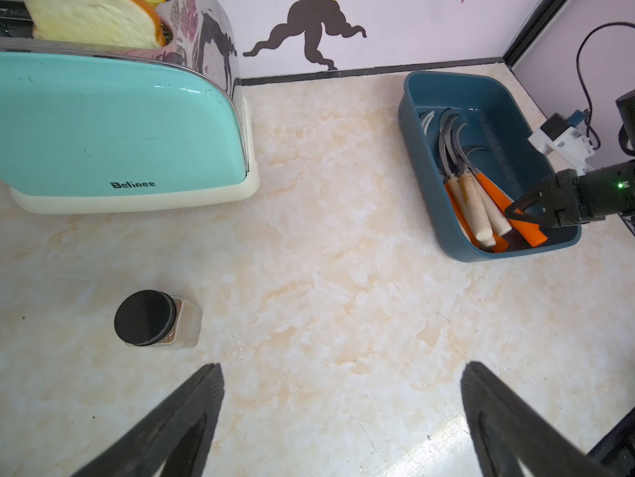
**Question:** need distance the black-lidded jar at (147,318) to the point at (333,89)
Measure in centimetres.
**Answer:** 47.2 cm

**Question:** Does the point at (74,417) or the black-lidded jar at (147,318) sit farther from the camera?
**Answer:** the point at (74,417)

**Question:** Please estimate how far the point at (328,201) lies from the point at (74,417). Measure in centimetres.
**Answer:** 36.7 cm

